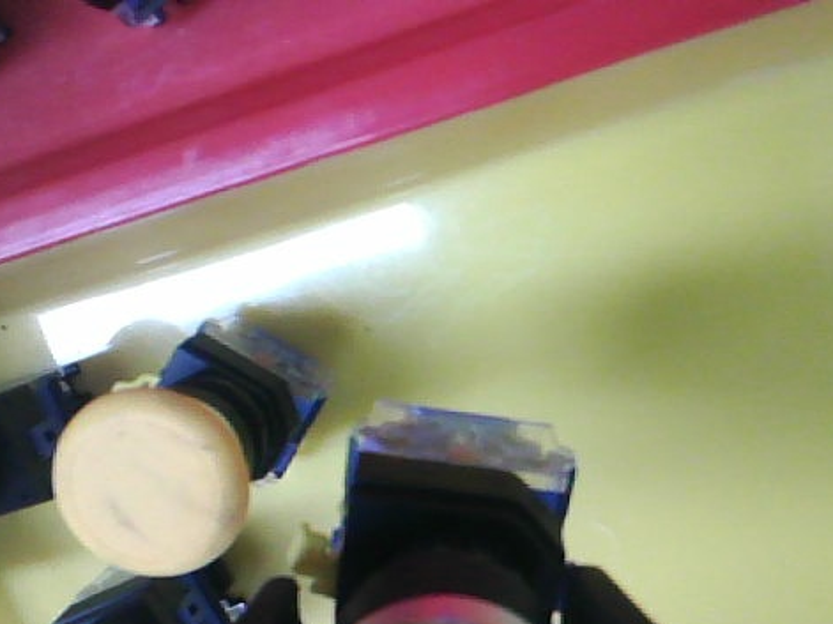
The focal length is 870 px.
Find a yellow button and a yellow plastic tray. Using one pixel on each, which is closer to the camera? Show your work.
Yellow button: pixel (151, 464), depth ~ 16.3 cm
Yellow plastic tray: pixel (704, 255), depth ~ 21.8 cm
Depths: 16.3 < 21.8
Closer: yellow button
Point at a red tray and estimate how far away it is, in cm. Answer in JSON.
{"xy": [91, 124], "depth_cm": 22.2}
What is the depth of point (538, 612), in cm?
10.1
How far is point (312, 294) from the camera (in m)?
0.229
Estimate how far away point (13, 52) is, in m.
0.220
